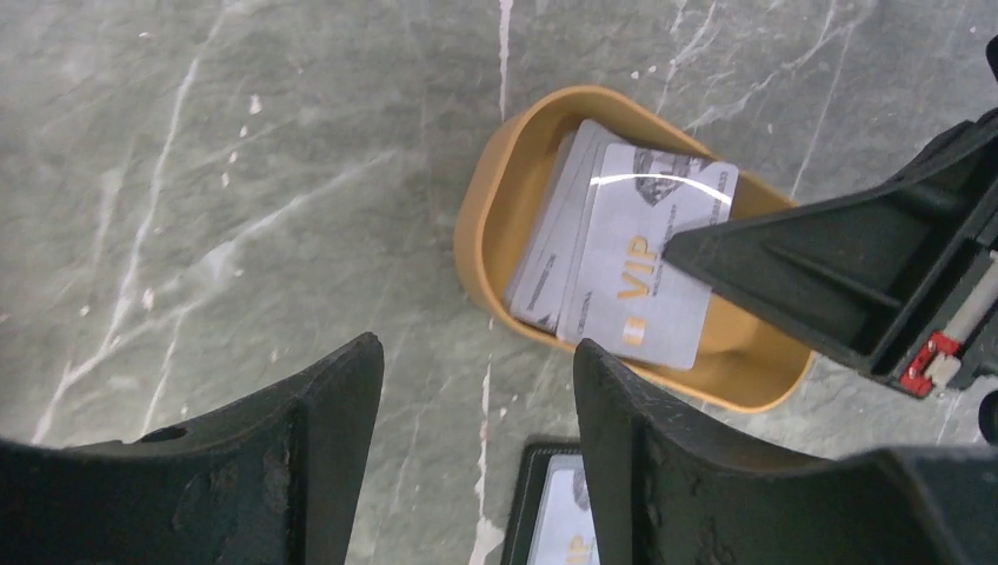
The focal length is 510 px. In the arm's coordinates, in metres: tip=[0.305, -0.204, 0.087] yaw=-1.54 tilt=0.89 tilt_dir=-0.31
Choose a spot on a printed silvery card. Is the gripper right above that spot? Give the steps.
Printed silvery card: at (538, 297)
Where the gripper would land: (414, 312)
Error right in the picture ~ 0.043 m
Error up in the picture ~ 0.009 m
Picture right, in the arm's axes = (cos(yaw), sin(yaw)) = (cos(-1.54), sin(-1.54)) = (0.031, -1.000)
Picture up, in the arm's axes = (-sin(yaw), cos(yaw)) = (1.000, 0.031)
Move = error right * picture right + error up * picture up = 0.043 * (0.031, -1.000) + 0.009 * (1.000, 0.031) = (0.010, -0.043) m
New position = tip + move = (0.305, -0.204) + (0.010, -0.043) = (0.315, -0.247) m
Distance to move = sqrt(0.010**2 + (-0.043)**2) = 0.044 m
Lined up (within 0.02 m)? 0.044 >= 0.02, so no
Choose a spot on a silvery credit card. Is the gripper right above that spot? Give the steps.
Silvery credit card: at (663, 191)
Where the gripper would land: (414, 312)
Error right in the picture ~ 0.090 m
Error up in the picture ~ 0.052 m
Picture right, in the arm's axes = (cos(yaw), sin(yaw)) = (cos(-1.54), sin(-1.54)) = (0.031, -1.000)
Picture up, in the arm's axes = (-sin(yaw), cos(yaw)) = (1.000, 0.031)
Move = error right * picture right + error up * picture up = 0.090 * (0.031, -1.000) + 0.052 * (1.000, 0.031) = (0.055, -0.088) m
New position = tip + move = (0.305, -0.204) + (0.055, -0.088) = (0.360, -0.292) m
Distance to move = sqrt(0.055**2 + (-0.088)**2) = 0.104 m
Lined up (within 0.02 m)? 0.104 >= 0.02, so no
